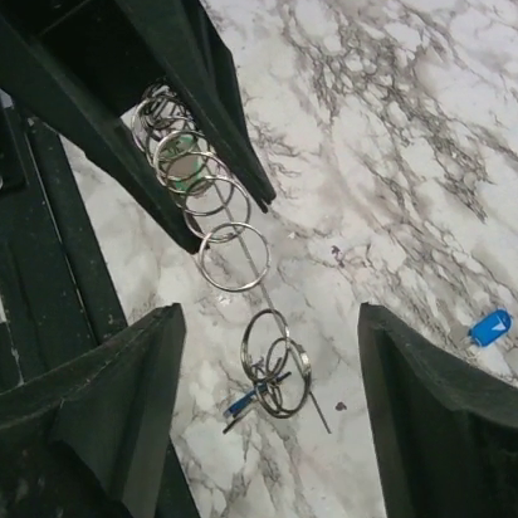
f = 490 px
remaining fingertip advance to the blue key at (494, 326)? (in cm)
16.7
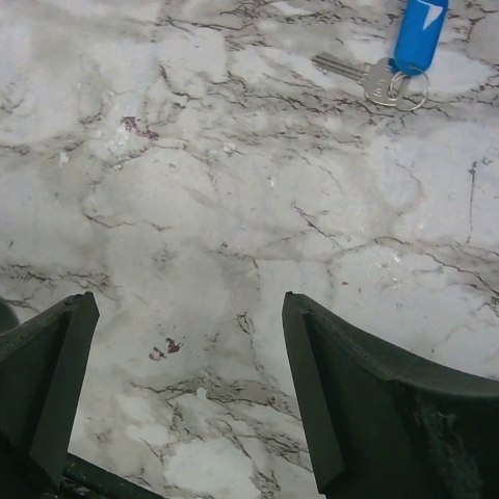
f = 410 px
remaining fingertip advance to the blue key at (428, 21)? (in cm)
14.7
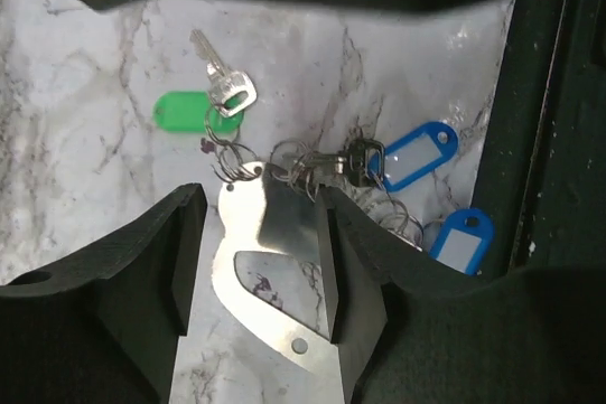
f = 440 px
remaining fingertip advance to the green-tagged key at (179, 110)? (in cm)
8.4
